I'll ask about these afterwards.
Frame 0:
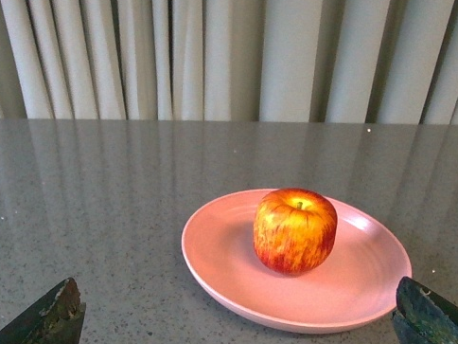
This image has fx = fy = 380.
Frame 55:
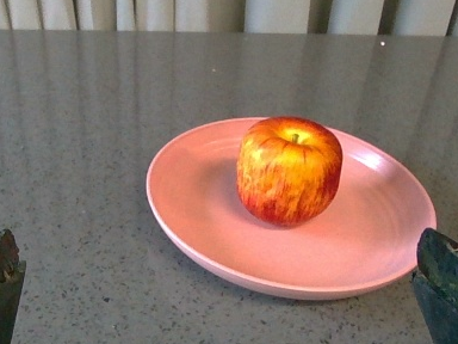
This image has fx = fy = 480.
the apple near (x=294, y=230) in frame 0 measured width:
6.5 centimetres.
